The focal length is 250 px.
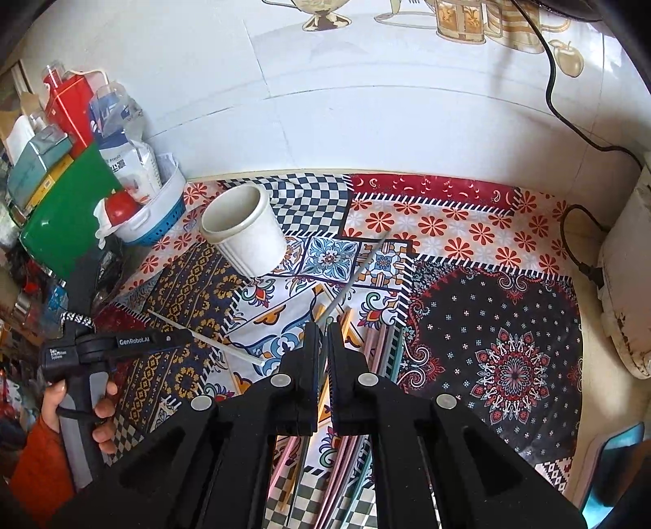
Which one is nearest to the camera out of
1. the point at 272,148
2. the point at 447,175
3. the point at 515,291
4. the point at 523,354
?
the point at 523,354

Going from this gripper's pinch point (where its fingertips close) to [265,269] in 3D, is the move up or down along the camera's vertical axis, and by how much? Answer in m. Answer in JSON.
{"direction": "up", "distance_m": 0.035}

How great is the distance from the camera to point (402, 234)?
1.040 ft

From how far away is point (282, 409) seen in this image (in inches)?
2.83

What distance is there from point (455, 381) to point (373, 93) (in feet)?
1.089

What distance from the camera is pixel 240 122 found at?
33.1cm

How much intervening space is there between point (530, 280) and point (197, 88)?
1.793 feet

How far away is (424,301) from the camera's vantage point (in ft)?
0.862

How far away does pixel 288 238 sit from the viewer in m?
0.362

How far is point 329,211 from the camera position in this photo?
372 mm

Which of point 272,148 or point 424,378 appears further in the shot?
point 272,148

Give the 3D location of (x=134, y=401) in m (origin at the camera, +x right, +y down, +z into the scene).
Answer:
(-0.273, 0.197, 0.260)

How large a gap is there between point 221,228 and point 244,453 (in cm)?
30.1

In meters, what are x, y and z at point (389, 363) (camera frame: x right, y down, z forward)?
(0.073, 0.096, 0.234)

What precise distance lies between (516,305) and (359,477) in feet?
0.830

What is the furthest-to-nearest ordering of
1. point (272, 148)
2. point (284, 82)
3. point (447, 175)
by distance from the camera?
point (272, 148), point (447, 175), point (284, 82)

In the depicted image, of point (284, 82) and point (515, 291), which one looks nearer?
point (515, 291)

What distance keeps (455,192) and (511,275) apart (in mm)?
137

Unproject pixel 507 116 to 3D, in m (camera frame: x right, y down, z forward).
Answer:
(0.225, -0.181, 0.192)

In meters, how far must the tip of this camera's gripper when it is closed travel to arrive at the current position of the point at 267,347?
0.165

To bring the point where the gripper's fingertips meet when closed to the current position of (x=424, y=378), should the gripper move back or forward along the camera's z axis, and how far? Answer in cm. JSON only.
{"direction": "forward", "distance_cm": 8.8}

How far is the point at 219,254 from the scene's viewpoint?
1.234ft

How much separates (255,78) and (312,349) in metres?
0.340

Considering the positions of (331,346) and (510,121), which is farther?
(510,121)

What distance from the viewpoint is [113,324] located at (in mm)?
350

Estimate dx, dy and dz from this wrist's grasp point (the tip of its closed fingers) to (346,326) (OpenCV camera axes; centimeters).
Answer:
(3.0, 2.5, 13.4)

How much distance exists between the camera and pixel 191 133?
368 millimetres
